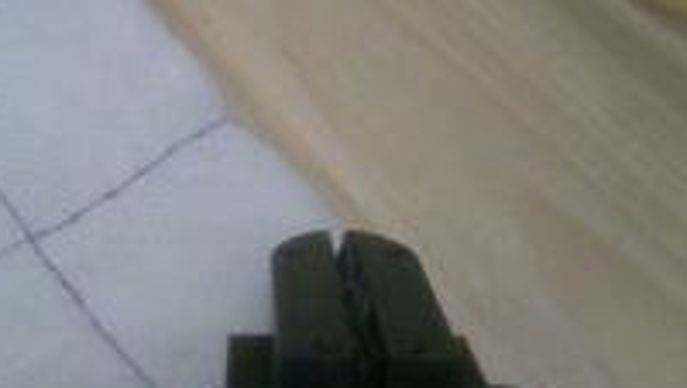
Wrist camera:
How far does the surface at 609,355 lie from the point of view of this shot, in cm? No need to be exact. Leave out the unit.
13
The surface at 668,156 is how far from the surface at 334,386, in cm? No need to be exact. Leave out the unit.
9
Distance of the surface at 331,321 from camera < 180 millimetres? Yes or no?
Yes.
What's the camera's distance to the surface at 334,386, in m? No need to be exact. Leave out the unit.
0.07
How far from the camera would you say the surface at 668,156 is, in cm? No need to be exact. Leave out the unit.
14
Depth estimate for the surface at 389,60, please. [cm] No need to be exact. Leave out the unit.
15
